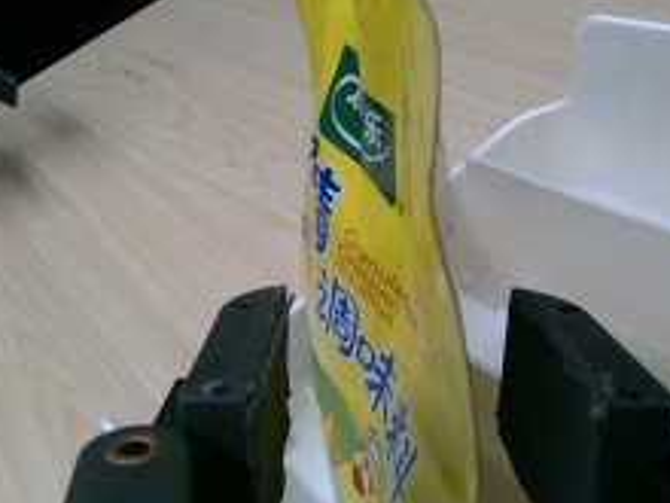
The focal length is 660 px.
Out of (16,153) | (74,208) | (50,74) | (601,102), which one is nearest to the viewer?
(601,102)

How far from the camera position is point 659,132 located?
26.1 centimetres

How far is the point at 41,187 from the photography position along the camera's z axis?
502mm

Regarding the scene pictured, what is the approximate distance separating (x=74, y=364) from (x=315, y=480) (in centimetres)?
16.4

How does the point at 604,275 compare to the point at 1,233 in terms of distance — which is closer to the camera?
the point at 604,275

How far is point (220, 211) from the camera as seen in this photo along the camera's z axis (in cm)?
40.5

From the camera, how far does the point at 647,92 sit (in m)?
0.255

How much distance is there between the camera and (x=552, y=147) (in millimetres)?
296

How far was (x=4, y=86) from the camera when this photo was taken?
496 mm

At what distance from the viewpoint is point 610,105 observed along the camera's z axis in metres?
0.271

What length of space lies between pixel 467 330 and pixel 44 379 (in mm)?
222

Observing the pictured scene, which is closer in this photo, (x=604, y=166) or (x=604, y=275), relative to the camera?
(x=604, y=275)

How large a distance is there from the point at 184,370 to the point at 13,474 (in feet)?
0.303

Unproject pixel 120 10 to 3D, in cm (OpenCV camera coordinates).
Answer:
(-37.2, -41.6, 116.5)

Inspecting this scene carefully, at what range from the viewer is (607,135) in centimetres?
28.1

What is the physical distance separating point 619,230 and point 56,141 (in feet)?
1.529

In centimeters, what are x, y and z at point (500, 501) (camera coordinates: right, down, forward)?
(5.7, 8.6, 22.2)

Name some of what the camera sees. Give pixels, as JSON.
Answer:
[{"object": "yellow pouch", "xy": [379, 275]}]
